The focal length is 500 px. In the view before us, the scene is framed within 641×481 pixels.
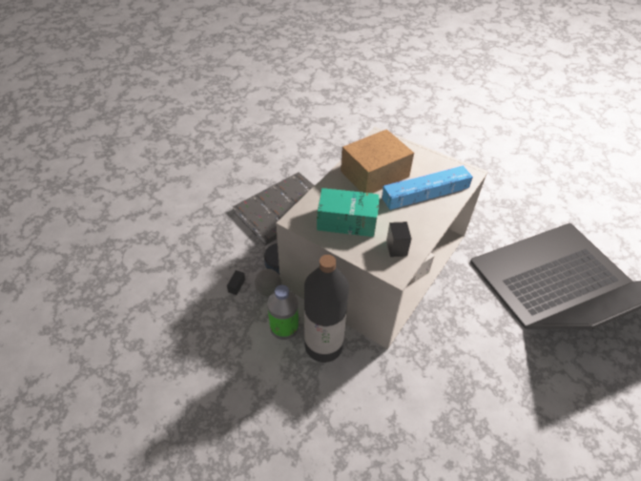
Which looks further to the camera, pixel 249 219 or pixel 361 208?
pixel 249 219

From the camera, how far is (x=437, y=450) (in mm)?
1004

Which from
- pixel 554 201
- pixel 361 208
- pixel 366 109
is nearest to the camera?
pixel 361 208

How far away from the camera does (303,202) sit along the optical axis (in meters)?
1.126

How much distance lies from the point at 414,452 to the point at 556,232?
73.6 cm

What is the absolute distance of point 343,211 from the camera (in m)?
1.025

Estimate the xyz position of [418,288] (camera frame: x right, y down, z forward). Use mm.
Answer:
(241, 119, 1252)

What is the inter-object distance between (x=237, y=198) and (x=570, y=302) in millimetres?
915

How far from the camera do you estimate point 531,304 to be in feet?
4.013

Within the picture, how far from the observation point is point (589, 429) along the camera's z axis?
104.2cm

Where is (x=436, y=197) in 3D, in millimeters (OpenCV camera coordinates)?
(261, -98, 1143)

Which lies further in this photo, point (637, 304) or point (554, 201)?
point (554, 201)

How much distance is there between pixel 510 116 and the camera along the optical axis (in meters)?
1.743

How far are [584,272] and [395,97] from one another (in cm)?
88.3

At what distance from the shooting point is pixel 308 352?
3.685ft

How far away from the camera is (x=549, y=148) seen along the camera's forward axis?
5.359 feet

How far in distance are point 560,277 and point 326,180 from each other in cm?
63.7
